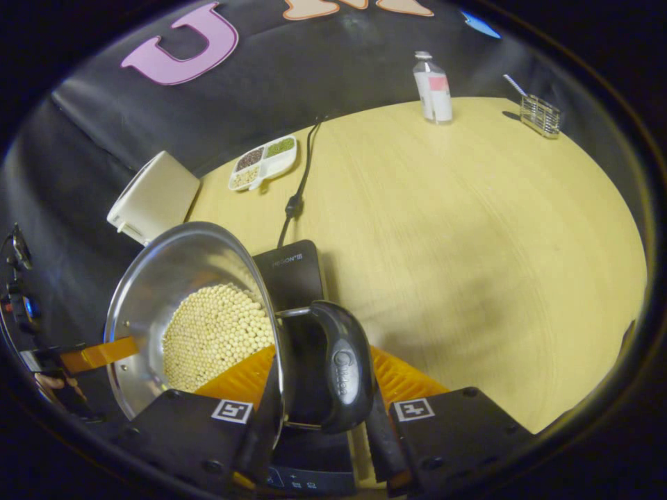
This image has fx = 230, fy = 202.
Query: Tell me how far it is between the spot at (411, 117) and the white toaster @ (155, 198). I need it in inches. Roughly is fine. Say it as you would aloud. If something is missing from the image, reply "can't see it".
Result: twenty-four inches
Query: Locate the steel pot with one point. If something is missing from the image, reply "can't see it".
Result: (172, 267)
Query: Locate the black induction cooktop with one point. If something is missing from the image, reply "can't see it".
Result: (290, 267)
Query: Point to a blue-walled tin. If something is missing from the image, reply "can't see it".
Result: can't see it
